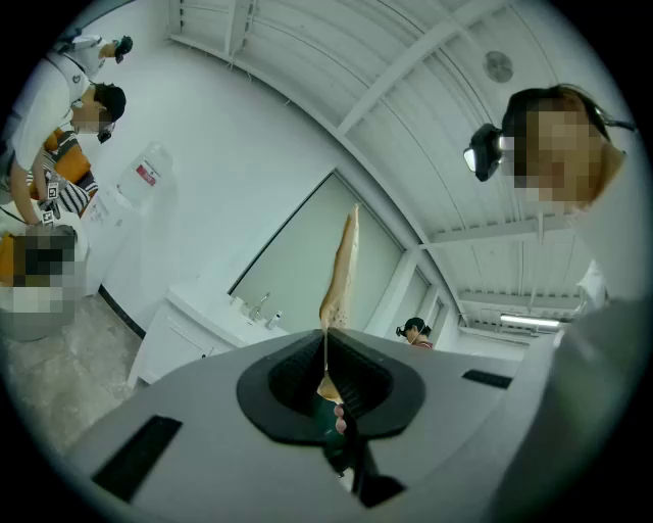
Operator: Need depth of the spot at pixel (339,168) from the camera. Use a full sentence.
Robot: The spot at pixel (339,168) has a depth from the camera of 1.67 metres.
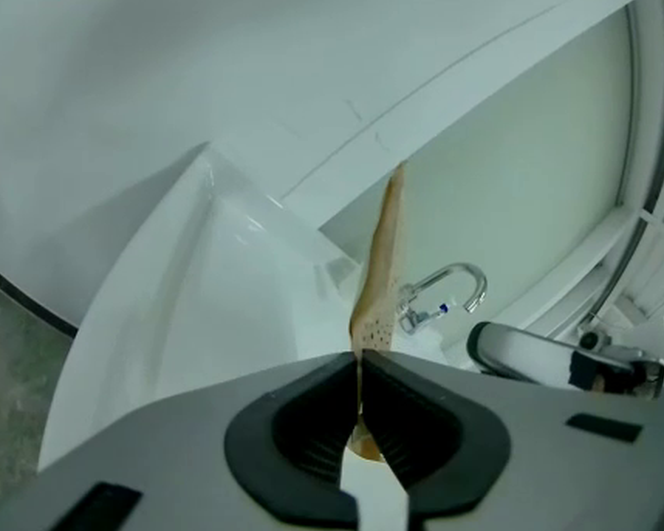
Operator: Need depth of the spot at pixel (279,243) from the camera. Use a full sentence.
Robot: The spot at pixel (279,243) has a depth from the camera of 0.40 metres.
